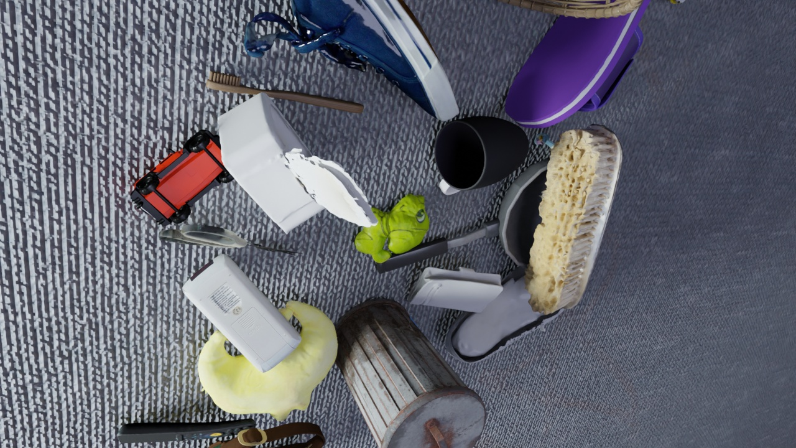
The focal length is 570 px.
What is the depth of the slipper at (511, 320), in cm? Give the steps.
Edges: (455, 357), (529, 295)
Actual span across the line of sight ≈ 14.7 cm
Span in the image = √((529 − 455)² + (357 − 295)²) = 97 px
Distance from the camera = focal length × actual span ÷ span in the image = 570 × 14.7 ÷ 97 = 86.4 cm
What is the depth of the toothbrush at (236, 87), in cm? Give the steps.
Edges: (206, 79), (363, 110)
Actual span across the line of sight ≈ 16.1 cm
Span in the image = √((363 − 206)² + (110 − 79)²) = 160 px
Distance from the camera = focal length × actual span ÷ span in the image = 570 × 16.1 ÷ 160 = 57.4 cm
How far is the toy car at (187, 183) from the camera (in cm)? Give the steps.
Edges: (136, 205), (219, 137)
Actual span across the line of sight ≈ 10.2 cm
Span in the image = √((219 − 136)² + (205 − 137)²) = 107 px
Distance from the camera = focal length × actual span ÷ span in the image = 570 × 10.2 ÷ 107 = 54.3 cm
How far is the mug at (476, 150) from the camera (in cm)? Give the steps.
Edges: (434, 151), (528, 151)
Actual span across the line of sight ≈ 11.6 cm
Span in the image = 528 − 434 = 94 px
Distance from the camera = focal length × actual span ÷ span in the image = 570 × 11.6 ÷ 94 = 70.3 cm
